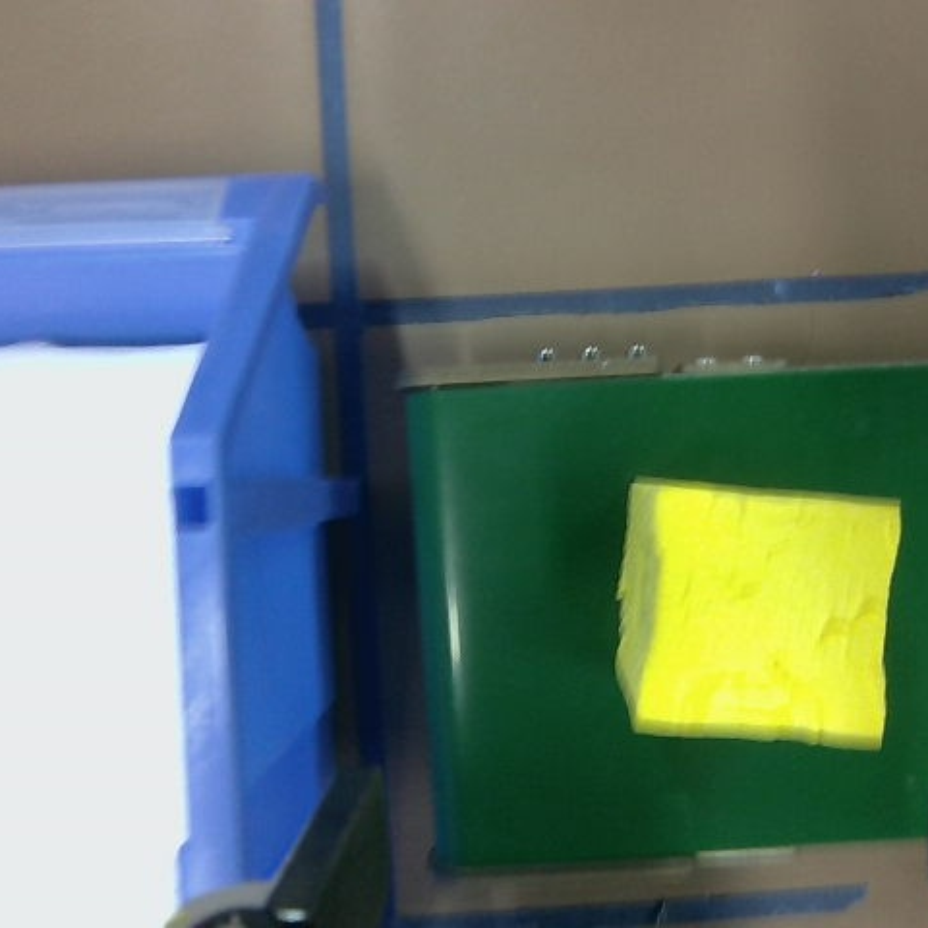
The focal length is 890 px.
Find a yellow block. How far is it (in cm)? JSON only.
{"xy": [754, 590], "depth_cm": 22.6}
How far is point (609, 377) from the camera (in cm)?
26.7
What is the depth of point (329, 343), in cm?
34.0
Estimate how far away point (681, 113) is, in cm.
34.1
